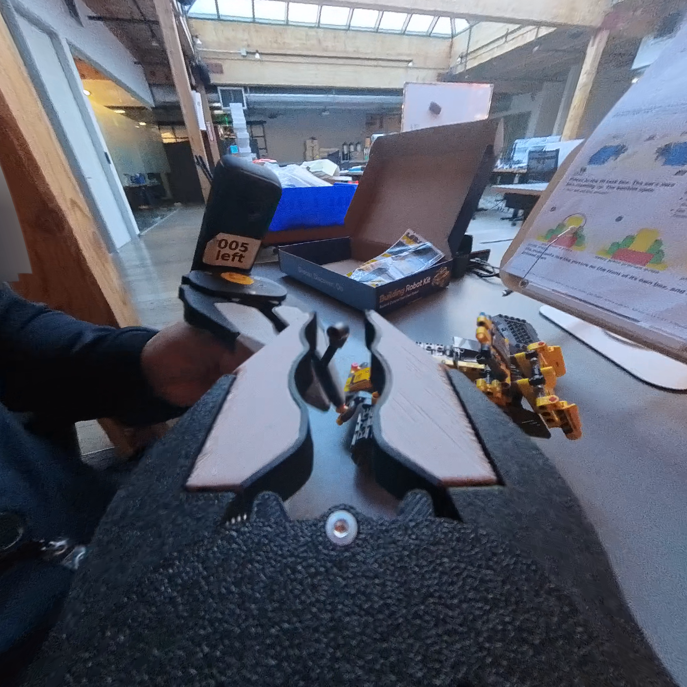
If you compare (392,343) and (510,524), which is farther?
(392,343)

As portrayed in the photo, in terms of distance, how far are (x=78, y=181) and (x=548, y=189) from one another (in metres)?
5.081

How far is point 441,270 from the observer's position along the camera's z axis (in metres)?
0.565

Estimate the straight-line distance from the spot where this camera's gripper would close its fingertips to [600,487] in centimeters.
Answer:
26.4

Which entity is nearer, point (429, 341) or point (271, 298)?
point (271, 298)

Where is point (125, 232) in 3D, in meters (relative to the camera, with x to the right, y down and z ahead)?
(-3.308, -1.688, 4.364)

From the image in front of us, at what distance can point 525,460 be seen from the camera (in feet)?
0.223

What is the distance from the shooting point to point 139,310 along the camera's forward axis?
2.333m

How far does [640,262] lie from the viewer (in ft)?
1.083

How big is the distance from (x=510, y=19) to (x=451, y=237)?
6.711 metres

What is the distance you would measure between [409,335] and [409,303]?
0.377 feet

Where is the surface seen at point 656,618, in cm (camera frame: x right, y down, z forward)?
(18.4, 16.1, 16.9)

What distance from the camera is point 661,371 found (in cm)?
35.5

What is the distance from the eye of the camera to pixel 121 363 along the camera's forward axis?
25.5 centimetres

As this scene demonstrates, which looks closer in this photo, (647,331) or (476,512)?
(476,512)

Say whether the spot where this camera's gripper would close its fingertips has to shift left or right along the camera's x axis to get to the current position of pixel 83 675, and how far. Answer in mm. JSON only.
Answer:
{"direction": "left", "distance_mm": 33}

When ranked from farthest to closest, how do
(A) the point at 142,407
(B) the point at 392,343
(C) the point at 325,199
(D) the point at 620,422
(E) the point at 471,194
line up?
(C) the point at 325,199, (E) the point at 471,194, (D) the point at 620,422, (A) the point at 142,407, (B) the point at 392,343

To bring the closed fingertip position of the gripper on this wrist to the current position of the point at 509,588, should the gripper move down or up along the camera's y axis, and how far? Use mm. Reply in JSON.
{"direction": "down", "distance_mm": 52}

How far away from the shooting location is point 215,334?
16.8 cm

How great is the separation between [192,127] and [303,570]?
5661 mm

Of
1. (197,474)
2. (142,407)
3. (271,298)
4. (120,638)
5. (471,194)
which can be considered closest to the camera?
(120,638)

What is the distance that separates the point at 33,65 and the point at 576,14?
7500mm

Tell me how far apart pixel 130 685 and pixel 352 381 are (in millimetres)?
263

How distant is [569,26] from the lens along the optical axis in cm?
463.9

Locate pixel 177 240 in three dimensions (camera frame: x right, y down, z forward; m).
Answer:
(-2.539, -1.570, 4.413)

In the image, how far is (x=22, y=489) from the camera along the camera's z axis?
0.663ft

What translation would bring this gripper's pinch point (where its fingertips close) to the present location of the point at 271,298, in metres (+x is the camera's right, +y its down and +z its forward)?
(-0.054, -0.020, 0.066)
